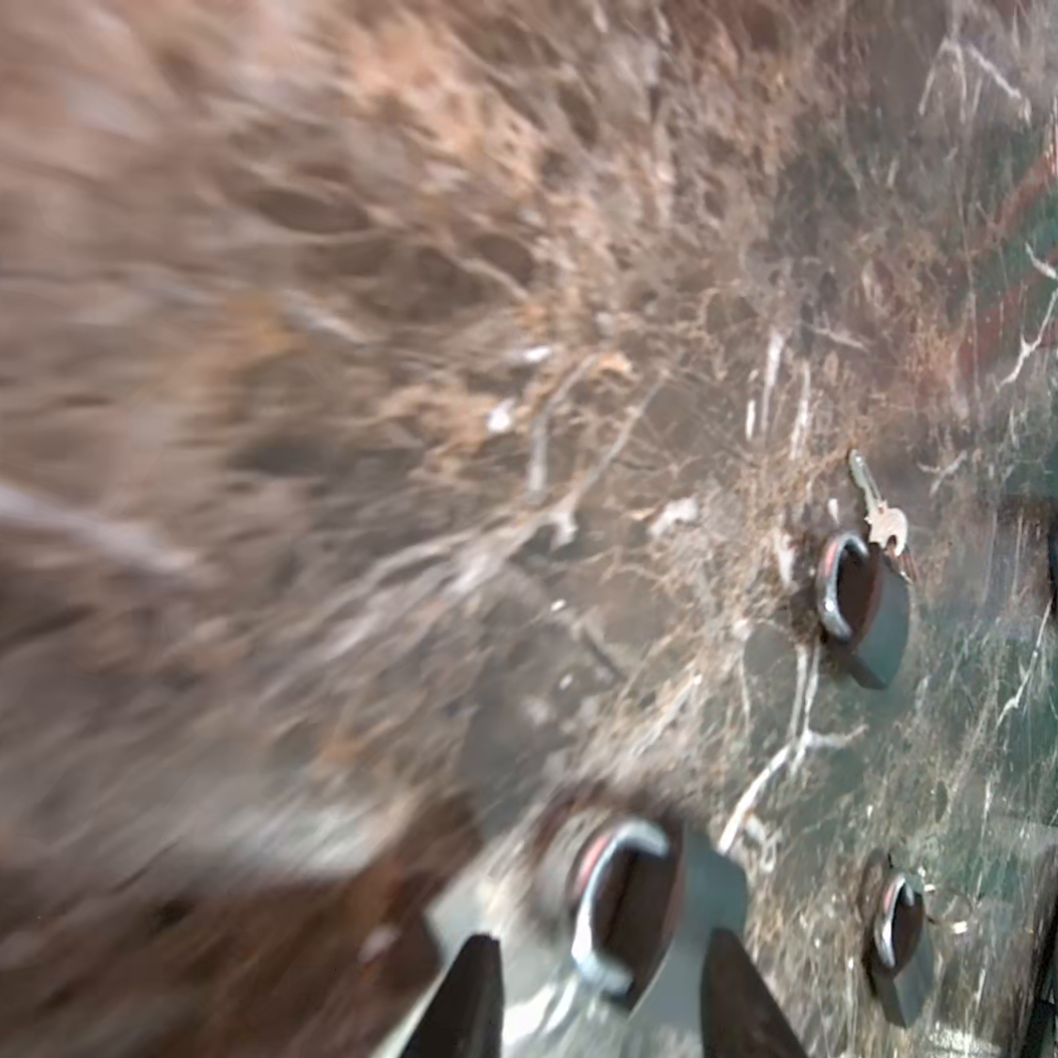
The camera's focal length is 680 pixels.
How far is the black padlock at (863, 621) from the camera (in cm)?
17.9
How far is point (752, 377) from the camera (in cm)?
15.5
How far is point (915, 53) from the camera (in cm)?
21.8
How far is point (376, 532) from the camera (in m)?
0.089
